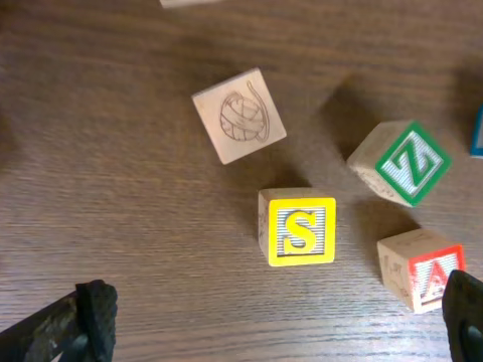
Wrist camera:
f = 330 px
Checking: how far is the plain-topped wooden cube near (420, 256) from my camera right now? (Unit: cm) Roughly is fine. Approximately 16 cm.
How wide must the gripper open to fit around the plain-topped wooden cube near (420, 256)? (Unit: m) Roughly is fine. Approximately 0.04 m.
